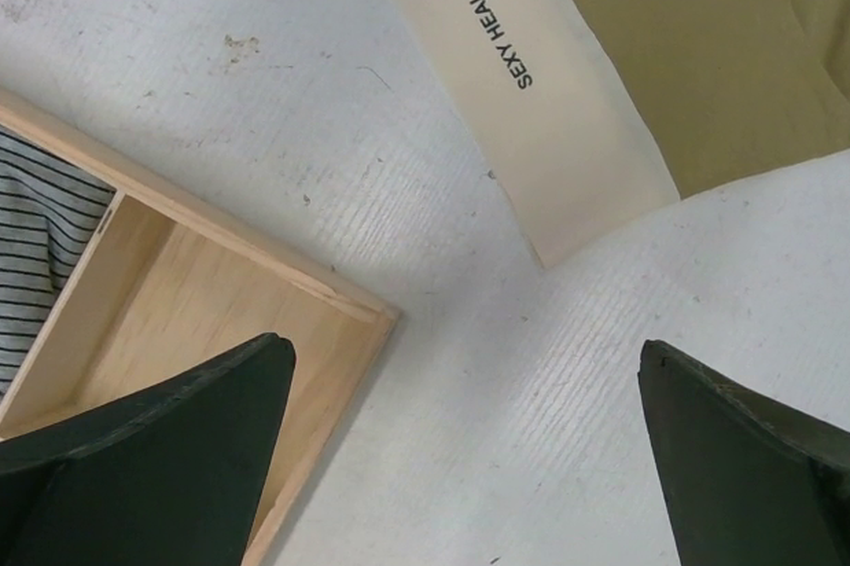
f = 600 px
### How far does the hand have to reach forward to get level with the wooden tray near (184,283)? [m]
0.087m

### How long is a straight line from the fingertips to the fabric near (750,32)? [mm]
227mm

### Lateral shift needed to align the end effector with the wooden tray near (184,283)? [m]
Left by 0.132m

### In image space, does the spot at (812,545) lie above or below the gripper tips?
Below

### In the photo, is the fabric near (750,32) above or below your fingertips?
Above

